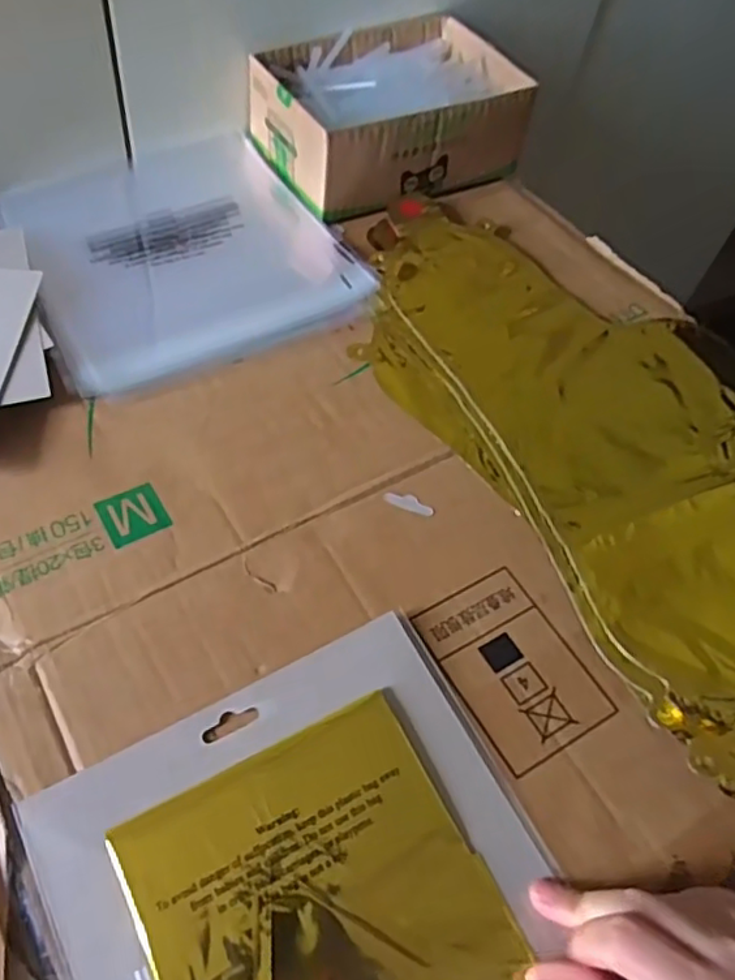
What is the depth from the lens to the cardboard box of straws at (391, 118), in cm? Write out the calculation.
Edges: (258, 149), (534, 78)
Physical size parallel to the image plane ≈ 22.1 cm
Size in pixels = sqrt((534 - 258)^2 + (149 - 78)^2) = 285 px
Focal length ≈ 730 px
Distance = focal length * physical size / size in pixels = 730 * 22.1 / 285 = 56.6 cm
